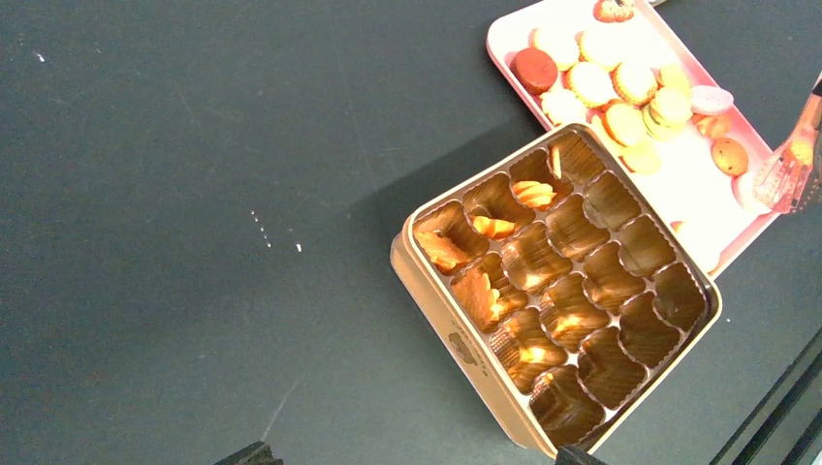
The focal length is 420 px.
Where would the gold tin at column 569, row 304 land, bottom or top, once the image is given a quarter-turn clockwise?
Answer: Bottom
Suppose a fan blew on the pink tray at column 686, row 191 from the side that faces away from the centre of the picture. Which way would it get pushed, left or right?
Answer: Left
